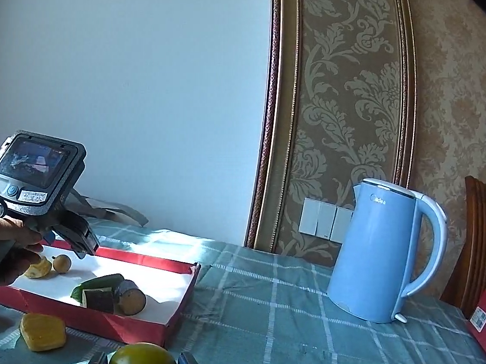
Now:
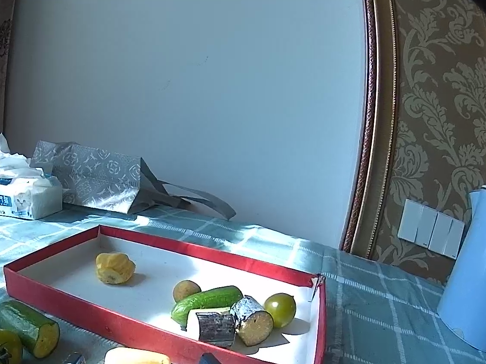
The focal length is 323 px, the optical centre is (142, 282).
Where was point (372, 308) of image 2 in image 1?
[253, 289]
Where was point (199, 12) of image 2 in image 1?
[124, 41]
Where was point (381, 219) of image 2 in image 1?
[282, 216]
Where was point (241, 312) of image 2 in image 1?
[119, 290]
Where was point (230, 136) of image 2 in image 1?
[147, 152]
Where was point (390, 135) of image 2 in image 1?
[288, 143]
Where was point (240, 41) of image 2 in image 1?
[158, 67]
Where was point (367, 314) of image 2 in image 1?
[245, 294]
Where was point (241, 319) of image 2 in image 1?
[118, 295]
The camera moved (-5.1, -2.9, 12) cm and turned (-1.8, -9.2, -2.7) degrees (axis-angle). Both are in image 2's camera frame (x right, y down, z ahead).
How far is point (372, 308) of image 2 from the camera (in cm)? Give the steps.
Same point in image 1: (253, 289)
Lens distortion: too large to triangulate
Depth ≈ 35.6 cm
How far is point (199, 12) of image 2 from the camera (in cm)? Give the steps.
Same point in image 1: (124, 41)
Lens distortion: too large to triangulate
Depth ≈ 62.8 cm
